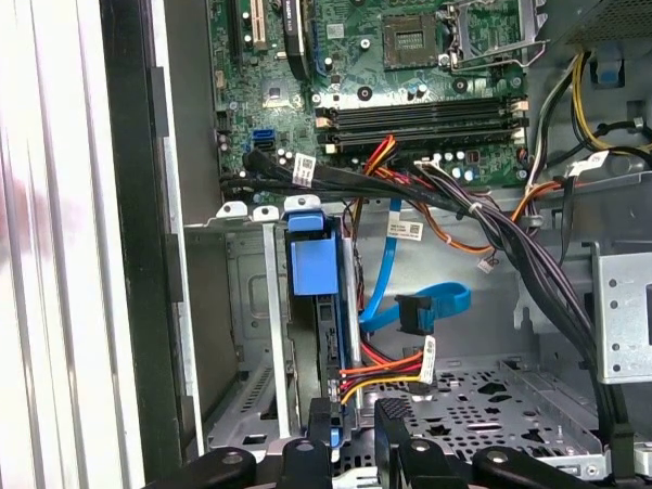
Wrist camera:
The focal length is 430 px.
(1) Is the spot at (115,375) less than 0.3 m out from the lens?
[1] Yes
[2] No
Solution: [2] No
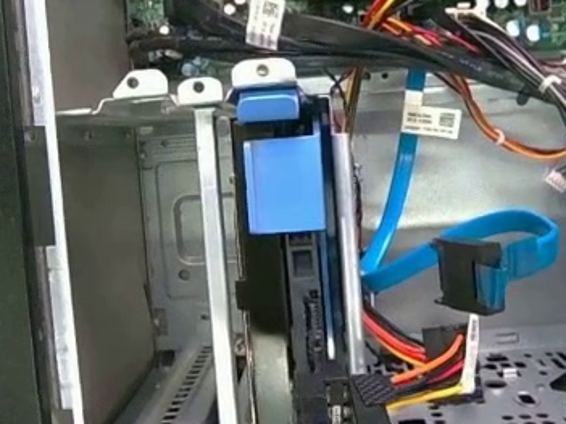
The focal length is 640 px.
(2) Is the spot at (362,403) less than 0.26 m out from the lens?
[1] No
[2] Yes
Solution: [2] Yes
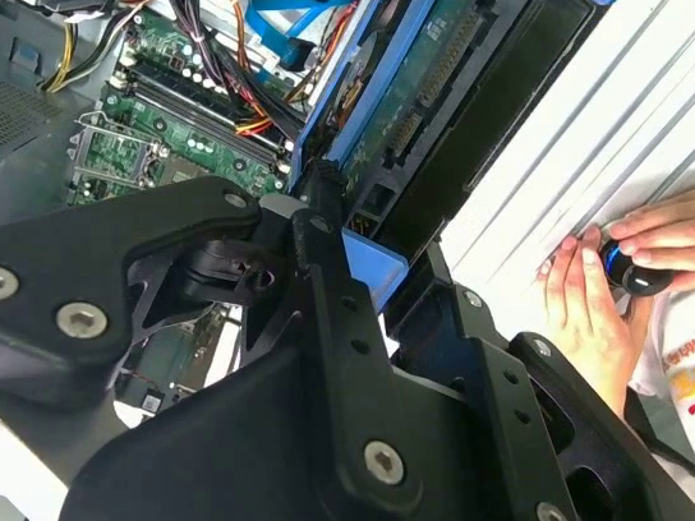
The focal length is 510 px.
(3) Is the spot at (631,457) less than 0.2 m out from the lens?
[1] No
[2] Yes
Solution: [2] Yes
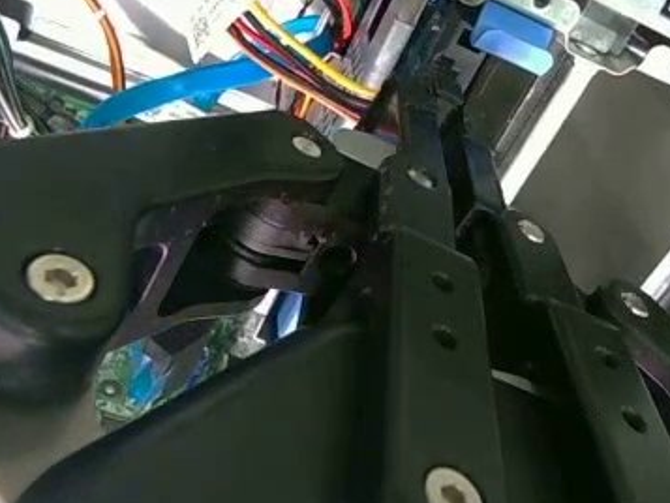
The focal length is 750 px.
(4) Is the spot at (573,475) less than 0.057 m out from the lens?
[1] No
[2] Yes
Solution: [1] No
